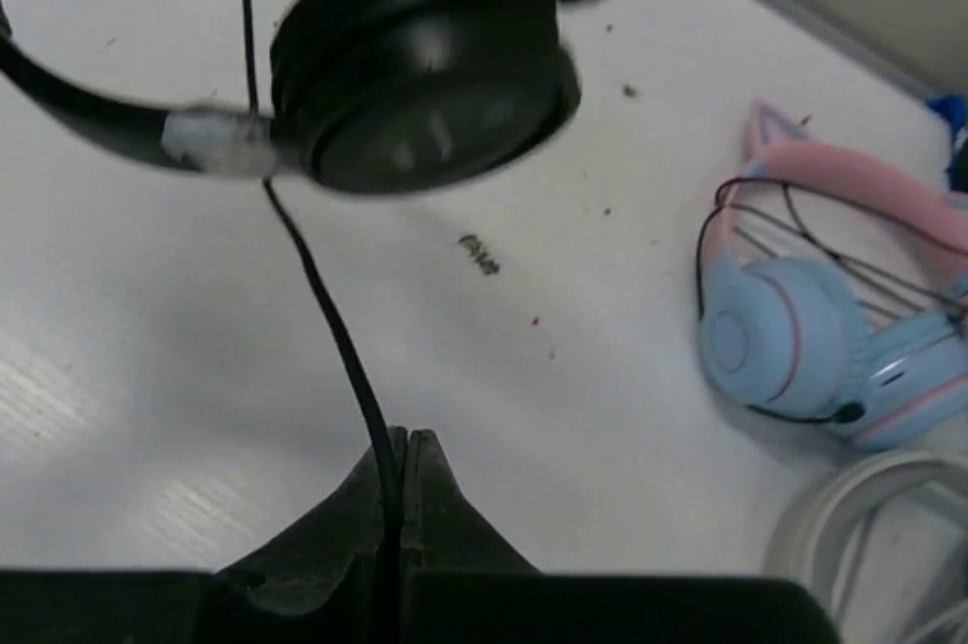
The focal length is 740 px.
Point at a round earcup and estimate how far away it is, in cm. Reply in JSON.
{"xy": [422, 66], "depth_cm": 15.9}
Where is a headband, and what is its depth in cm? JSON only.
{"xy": [957, 218], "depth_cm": 45.6}
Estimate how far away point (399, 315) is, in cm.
39.1
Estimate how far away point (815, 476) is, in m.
0.41
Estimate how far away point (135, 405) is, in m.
0.35
